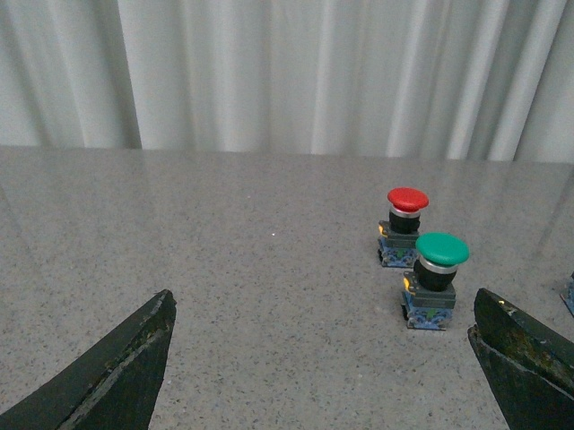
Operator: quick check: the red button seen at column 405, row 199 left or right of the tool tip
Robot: Right.
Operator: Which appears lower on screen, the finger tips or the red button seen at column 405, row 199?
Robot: The finger tips.
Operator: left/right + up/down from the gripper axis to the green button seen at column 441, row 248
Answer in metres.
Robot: Right: 0.104m, down: 0.078m.
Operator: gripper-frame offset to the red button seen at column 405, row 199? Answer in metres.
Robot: Right: 0.104m, down: 0.083m, forward: 0.225m.
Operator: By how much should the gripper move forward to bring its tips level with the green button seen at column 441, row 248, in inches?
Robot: 5.4in.
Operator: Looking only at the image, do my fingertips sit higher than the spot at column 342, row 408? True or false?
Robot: True.
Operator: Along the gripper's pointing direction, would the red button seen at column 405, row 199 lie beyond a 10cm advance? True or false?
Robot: True.
